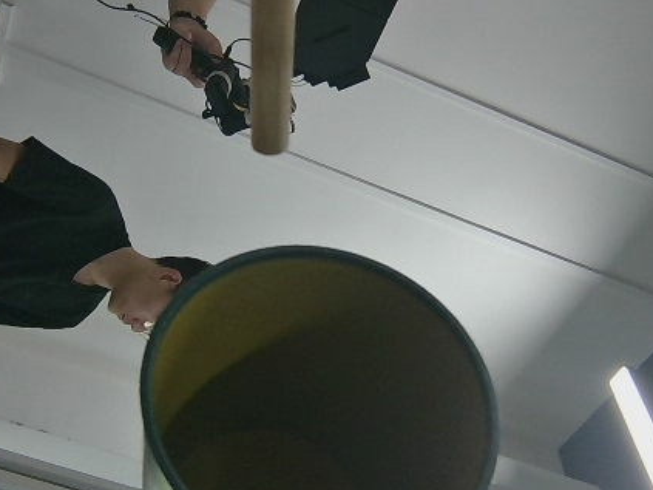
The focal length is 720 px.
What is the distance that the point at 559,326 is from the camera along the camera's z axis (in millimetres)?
3073

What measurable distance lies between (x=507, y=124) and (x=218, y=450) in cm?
245.9

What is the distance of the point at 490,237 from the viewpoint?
280.0cm

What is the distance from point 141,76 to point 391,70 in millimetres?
839

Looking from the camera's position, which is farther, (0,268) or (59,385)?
(59,385)

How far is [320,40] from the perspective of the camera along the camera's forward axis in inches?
39.54

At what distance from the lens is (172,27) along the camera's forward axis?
4.096 feet

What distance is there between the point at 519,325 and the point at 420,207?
29.13 inches

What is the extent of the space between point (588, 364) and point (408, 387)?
3.243m

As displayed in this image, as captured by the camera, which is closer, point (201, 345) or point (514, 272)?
point (201, 345)

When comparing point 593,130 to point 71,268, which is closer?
point 71,268

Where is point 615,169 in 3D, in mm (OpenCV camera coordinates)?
(1032, -271, 2653)

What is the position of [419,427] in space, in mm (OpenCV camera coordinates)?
(24, 48, 192)

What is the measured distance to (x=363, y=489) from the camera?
0.212 m

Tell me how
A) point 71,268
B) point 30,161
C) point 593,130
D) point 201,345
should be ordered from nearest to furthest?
point 201,345 < point 30,161 < point 71,268 < point 593,130

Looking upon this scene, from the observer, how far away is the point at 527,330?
3078 millimetres

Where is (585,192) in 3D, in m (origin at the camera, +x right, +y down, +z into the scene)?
(0.947, -0.192, 2.704)

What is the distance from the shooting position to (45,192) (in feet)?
5.096

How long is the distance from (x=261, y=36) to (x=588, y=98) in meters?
2.541

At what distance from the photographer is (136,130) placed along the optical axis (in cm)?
250.5

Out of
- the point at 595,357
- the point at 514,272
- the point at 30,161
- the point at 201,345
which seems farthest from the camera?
the point at 595,357

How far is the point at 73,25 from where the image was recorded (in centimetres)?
230.0

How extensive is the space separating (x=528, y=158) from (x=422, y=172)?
376 millimetres
